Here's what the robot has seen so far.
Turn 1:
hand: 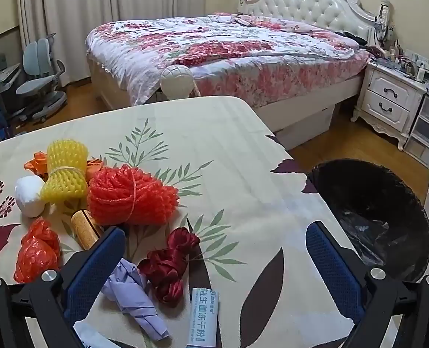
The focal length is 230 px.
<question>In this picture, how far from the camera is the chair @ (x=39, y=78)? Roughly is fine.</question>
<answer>roughly 1.68 m</answer>
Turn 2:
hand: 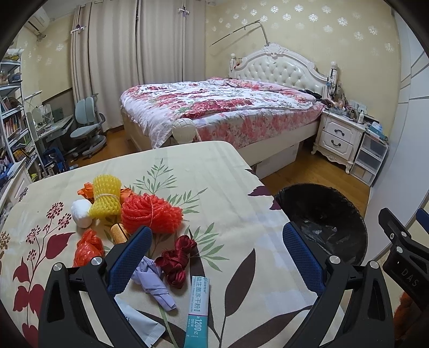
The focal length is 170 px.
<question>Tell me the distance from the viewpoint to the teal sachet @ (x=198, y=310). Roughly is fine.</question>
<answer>roughly 0.12 m</answer>
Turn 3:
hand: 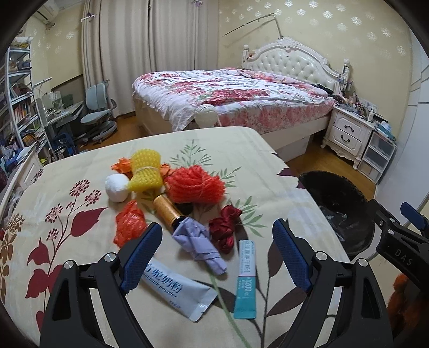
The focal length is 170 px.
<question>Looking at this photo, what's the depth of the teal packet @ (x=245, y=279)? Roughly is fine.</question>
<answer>roughly 0.15 m</answer>
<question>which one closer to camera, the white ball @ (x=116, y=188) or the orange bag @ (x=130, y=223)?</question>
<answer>the orange bag</answer>
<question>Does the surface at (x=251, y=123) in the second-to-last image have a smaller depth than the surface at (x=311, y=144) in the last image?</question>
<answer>yep</answer>
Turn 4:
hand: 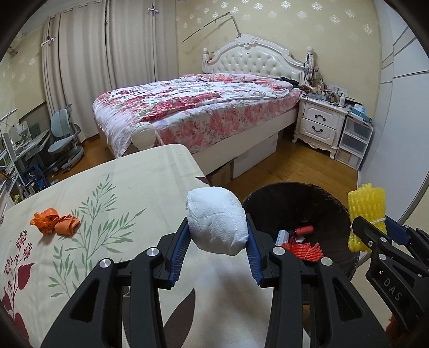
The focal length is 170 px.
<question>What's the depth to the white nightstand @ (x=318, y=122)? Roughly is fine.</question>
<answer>roughly 1.38 m</answer>
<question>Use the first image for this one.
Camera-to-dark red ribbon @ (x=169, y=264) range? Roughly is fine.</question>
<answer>roughly 0.16 m</answer>
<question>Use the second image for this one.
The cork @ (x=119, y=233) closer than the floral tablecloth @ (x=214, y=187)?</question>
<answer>yep</answer>
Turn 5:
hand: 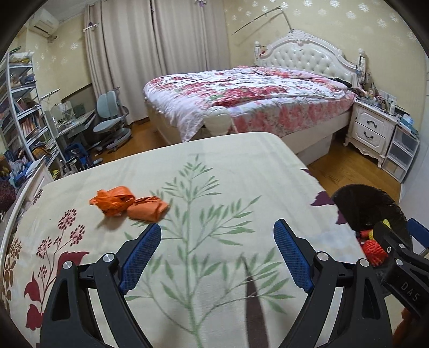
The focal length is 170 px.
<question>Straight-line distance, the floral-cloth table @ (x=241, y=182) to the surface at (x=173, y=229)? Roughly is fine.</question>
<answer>roughly 0.12 m</answer>
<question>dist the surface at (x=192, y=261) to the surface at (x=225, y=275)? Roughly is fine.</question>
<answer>roughly 0.04 m</answer>
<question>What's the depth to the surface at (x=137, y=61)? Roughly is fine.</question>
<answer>roughly 1.87 m</answer>
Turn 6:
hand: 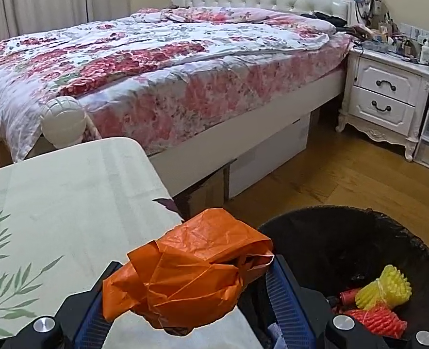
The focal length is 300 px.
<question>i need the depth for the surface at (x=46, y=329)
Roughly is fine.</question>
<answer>roughly 0.06 m</answer>
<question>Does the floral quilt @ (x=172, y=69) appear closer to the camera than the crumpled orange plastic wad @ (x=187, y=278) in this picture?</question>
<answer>nope</answer>
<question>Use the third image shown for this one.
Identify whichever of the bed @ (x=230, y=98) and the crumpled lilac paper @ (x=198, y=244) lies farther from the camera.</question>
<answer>the bed</answer>
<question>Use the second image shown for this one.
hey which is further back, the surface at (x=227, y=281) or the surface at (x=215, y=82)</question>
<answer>the surface at (x=215, y=82)</answer>
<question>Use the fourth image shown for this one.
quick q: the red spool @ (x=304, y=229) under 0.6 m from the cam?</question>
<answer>yep</answer>
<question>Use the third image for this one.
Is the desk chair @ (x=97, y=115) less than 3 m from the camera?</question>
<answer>yep</answer>
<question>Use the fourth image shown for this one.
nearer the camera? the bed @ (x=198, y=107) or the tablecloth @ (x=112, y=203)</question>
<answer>the tablecloth</answer>
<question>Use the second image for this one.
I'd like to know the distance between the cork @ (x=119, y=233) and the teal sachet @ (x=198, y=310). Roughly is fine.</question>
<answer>roughly 0.14 m</answer>
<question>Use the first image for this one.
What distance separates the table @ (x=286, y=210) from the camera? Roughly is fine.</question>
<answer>roughly 0.22 m</answer>
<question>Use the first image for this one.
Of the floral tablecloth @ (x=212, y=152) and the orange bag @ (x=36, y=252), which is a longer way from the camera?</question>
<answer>the floral tablecloth</answer>
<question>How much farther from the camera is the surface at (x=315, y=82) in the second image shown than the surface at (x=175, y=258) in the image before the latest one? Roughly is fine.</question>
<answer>1.40 m</answer>
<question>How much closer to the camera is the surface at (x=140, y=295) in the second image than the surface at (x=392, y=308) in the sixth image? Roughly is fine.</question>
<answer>0.15 m</answer>
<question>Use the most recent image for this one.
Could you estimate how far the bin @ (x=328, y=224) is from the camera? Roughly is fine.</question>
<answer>roughly 0.36 m</answer>
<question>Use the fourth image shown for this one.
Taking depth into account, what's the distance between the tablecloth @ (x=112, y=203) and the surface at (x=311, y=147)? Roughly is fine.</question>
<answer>roughly 1.89 m</answer>
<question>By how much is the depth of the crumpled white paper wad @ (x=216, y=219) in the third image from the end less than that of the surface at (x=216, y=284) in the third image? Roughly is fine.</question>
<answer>0.06 m</answer>
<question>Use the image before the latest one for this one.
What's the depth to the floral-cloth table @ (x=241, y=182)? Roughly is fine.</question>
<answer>roughly 0.24 m</answer>
